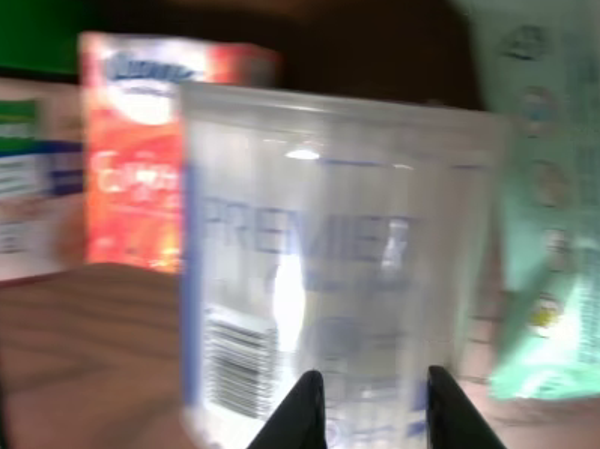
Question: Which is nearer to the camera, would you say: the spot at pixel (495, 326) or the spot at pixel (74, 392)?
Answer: spot at pixel (495, 326)

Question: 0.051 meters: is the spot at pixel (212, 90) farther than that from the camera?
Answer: yes

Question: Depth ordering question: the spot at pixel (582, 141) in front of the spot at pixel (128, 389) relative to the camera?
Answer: yes

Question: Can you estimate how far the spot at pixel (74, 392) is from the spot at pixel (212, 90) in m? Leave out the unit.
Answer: 0.186

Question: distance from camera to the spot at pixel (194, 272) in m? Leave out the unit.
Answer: 0.105

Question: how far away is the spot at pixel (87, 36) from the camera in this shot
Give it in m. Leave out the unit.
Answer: 0.156

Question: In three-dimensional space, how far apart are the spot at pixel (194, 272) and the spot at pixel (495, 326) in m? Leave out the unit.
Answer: 0.103

